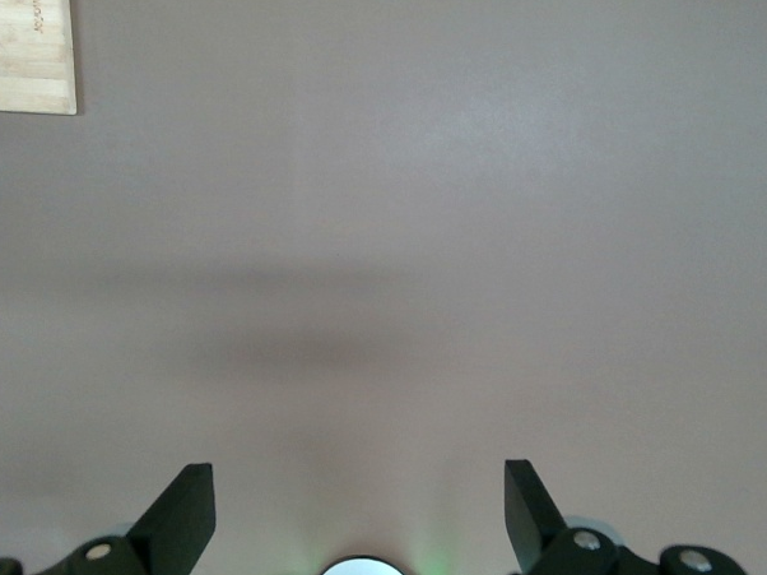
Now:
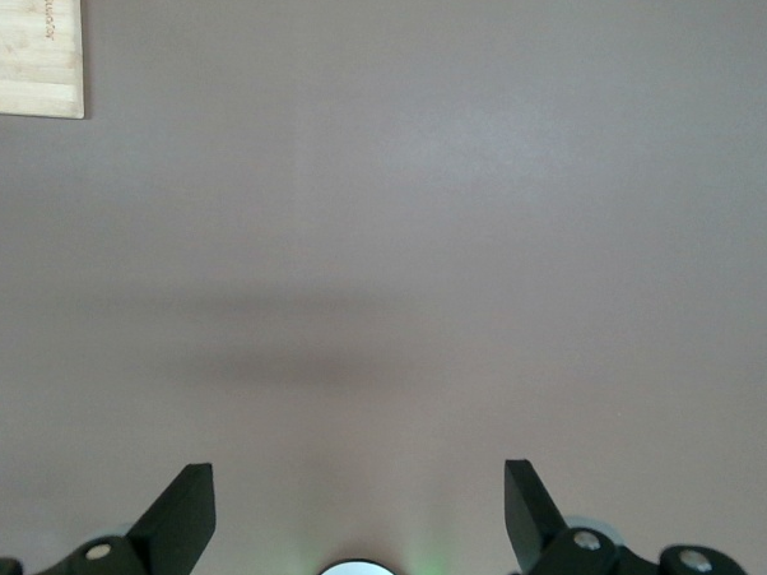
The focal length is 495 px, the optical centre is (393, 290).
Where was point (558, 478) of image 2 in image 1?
[565, 477]
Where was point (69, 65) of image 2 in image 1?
[59, 59]
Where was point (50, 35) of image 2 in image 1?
[38, 27]
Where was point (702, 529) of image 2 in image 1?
[712, 528]
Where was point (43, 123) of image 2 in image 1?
[36, 119]
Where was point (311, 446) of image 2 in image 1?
[315, 446]
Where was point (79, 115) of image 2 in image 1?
[72, 111]
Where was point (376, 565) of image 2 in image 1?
[381, 562]
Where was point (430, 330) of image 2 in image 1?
[434, 329]
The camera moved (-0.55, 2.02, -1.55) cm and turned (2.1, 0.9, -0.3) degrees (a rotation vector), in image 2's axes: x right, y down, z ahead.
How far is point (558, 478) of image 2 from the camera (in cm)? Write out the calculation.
Same point in image 1: (565, 477)
Lens distortion: small
Corrected for the turn = (565, 477) rotated by (-2.1, -0.9, 0.3) degrees = (558, 498)
Disparity in y = 498 - 478 = 20 px
Pixels from centre = 498 - 290 = 208 px
Depth = (focal length · move down - pixels from centre · move ahead) / disparity = (495 · 2.02 - 208 · (-1.55)) / 20 = (999.9 - (-322.4)) / 20 = 1322.3 / 20 = 66.1 cm
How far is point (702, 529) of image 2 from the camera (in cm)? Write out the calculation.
Same point in image 1: (712, 528)
Lens distortion: small
Corrected for the turn = (712, 528) rotated by (-2.1, -0.9, 0.3) degrees = (706, 550)
Disparity in y = 550 - 529 = 21 px
Pixels from centre = 550 - 290 = 260 px
Depth = (focal length · move down - pixels from centre · move ahead) / disparity = (495 · 2.02 - 260 · (-1.55)) / 21 = (999.9 - (-403)) / 21 = 1402.9 / 21 = 66.8 cm
